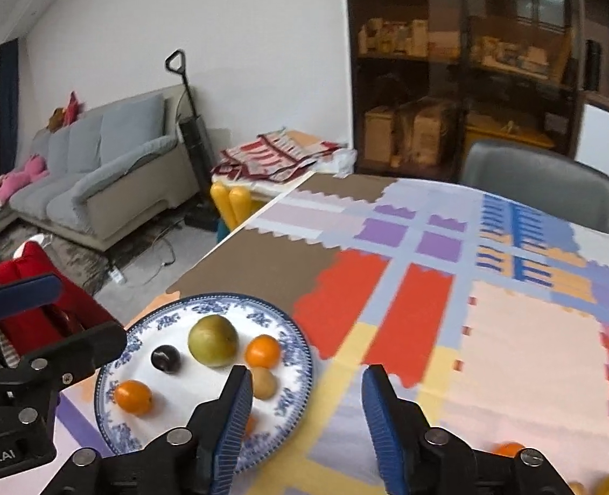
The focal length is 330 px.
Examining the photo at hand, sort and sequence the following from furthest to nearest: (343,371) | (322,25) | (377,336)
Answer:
(322,25), (377,336), (343,371)

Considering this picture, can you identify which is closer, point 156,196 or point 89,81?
point 156,196

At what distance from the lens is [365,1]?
1.015 m

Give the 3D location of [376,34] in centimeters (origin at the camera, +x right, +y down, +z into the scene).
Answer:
(27.5, -85.2, 110.1)

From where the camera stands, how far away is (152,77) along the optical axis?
1945 mm

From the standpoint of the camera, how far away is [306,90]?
156.3 centimetres

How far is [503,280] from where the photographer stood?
370 millimetres

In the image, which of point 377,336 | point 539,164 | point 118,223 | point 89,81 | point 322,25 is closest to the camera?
point 377,336

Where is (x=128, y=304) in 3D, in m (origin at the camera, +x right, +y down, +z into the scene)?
(-0.885, 0.266, 1.484)

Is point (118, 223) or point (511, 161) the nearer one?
point (511, 161)

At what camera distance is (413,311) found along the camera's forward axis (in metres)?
0.342

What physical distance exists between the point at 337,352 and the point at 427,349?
9.0cm

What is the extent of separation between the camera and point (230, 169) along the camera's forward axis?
1392 millimetres

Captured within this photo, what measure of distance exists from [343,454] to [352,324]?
141 mm

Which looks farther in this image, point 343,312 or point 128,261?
point 128,261

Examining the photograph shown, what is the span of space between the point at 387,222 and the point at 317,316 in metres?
0.223

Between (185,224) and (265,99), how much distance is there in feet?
3.155

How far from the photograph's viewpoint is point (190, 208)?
6.963 feet

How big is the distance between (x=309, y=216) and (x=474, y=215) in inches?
11.12

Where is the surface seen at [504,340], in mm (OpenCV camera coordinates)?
(210, 92, 293)

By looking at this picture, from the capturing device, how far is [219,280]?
0.413m

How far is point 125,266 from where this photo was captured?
1.764m

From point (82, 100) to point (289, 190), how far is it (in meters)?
3.066
